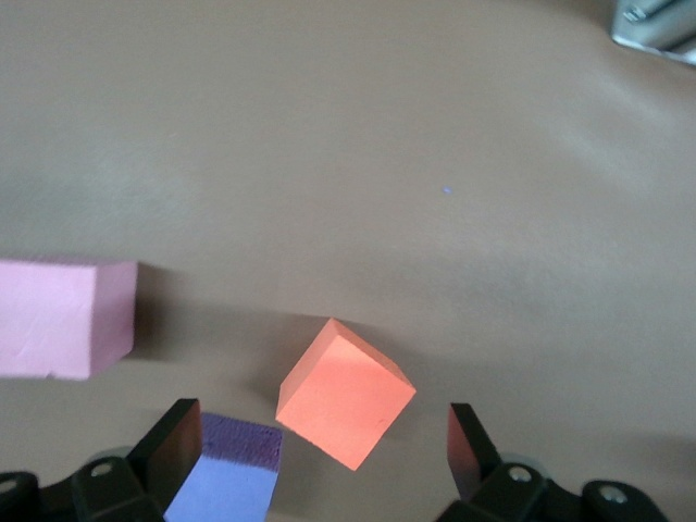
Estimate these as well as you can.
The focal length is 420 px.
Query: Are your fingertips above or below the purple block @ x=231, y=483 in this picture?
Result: Above
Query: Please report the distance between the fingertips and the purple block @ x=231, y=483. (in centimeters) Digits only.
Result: 12.1
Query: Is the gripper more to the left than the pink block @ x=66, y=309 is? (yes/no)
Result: No
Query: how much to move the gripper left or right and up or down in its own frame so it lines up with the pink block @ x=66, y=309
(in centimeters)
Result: left by 14.6, up by 3.2
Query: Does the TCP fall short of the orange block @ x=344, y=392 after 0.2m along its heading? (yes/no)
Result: No
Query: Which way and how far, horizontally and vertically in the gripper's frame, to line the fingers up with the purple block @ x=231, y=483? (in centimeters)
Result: left by 6.1, down by 7.3
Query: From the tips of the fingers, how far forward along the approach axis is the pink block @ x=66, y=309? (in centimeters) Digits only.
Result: 6.8
